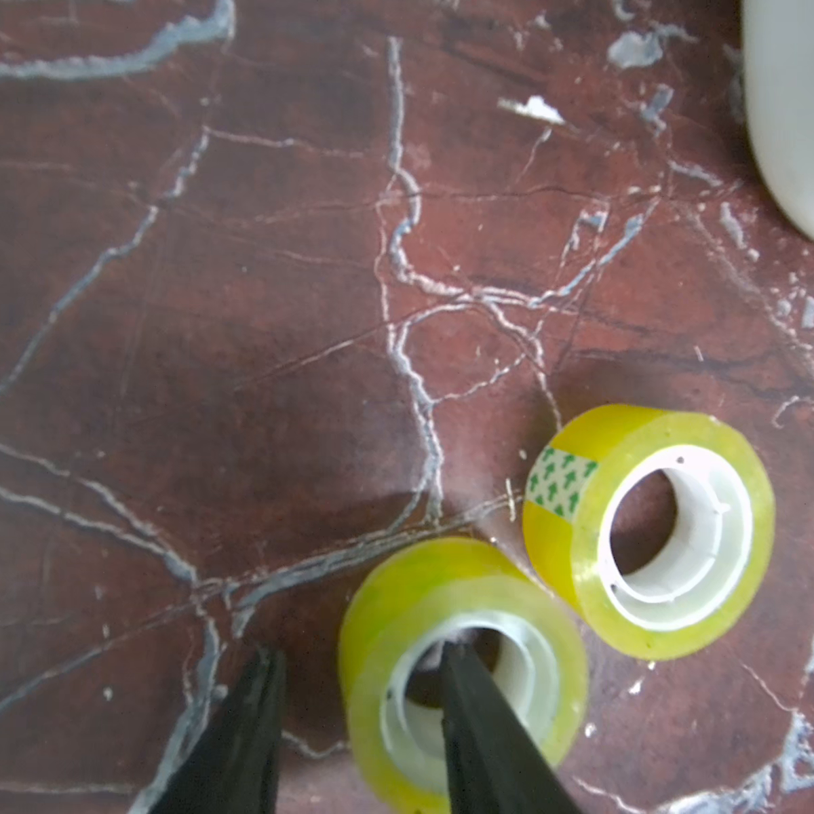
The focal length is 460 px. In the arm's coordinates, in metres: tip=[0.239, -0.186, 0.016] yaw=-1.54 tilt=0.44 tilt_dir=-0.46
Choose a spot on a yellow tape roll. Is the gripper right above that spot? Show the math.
Yellow tape roll: at (659, 612)
Spot straight below the gripper: (362, 663)
Error right in the picture: about 0.060 m
Error up in the picture: about 0.009 m
Picture right, in the arm's axes = (cos(yaw), sin(yaw)) = (cos(-1.54), sin(-1.54)) = (0.031, -1.000)
Picture up, in the arm's axes = (-sin(yaw), cos(yaw)) = (1.000, 0.031)
Move = error right * picture right + error up * picture up = 0.060 * (0.031, -1.000) + 0.009 * (1.000, 0.031) = (0.011, -0.060) m
Target = tip + move = (0.239, -0.186) + (0.011, -0.060) = (0.250, -0.246) m
Distance to move = sqrt(0.011^2 + (-0.060)^2) = 0.061 m
Lined up (within 0.02 m)? 0.061 >= 0.02, so no
